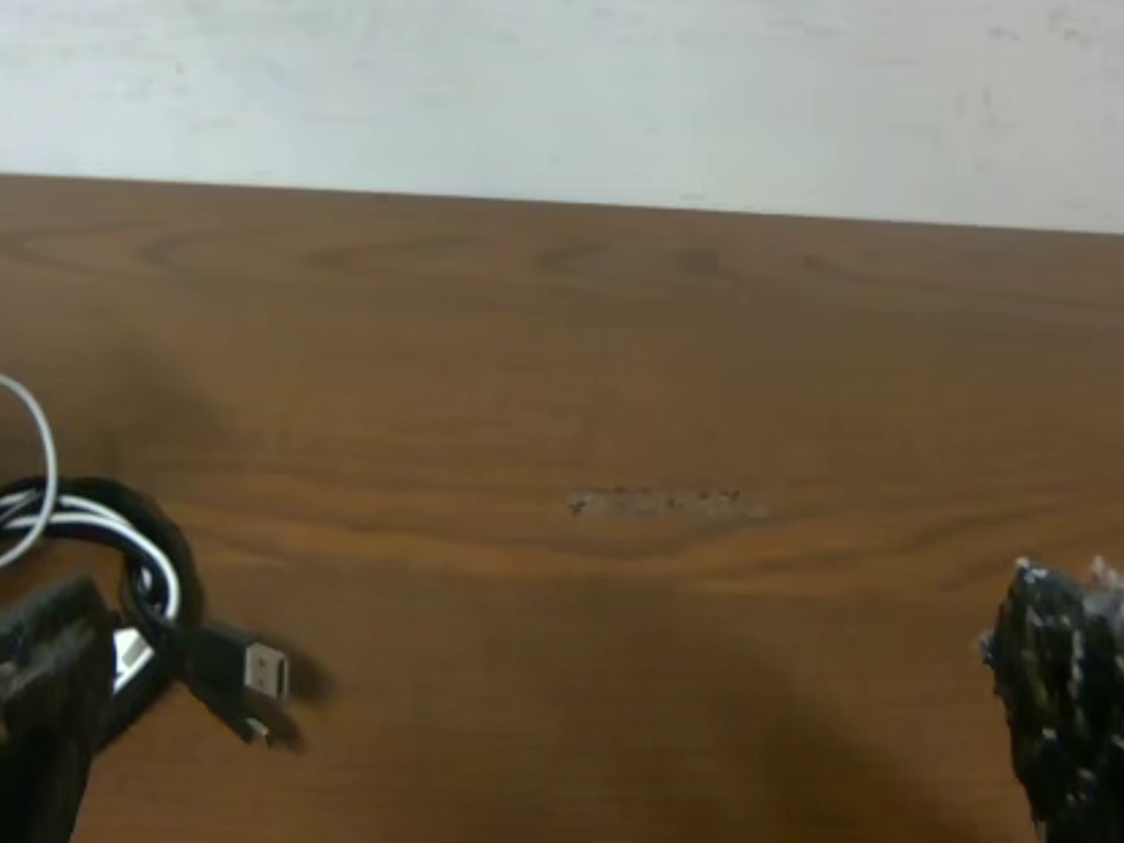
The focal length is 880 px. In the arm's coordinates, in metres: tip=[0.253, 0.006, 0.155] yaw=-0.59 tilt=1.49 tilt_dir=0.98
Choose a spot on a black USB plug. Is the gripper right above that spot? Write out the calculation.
Black USB plug: pixel (255, 676)
Where the gripper would land: below the image
Gap right in the image ≈ -0.080 m
Gap up in the image ≈ 0.108 m
Image right, in the arm's axes = (cos(yaw), sin(yaw)) = (cos(-0.59), sin(-0.59)) = (0.831, -0.556)
Image up, in the arm's axes = (-sin(yaw), cos(yaw)) = (0.556, 0.831)
Move = gap right · image right + gap up · image up = -0.080 · (0.831, -0.556) + 0.108 · (0.556, 0.831) = (-0.006, 0.134) m
New position = tip + move = (0.253, 0.006) + (-0.006, 0.134) = (0.247, 0.140) m
Length of the move = √((-0.006)² + 0.134²) = 0.134 m
Lined up (within 0.02 m)? 0.134 ≥ 0.02, so no
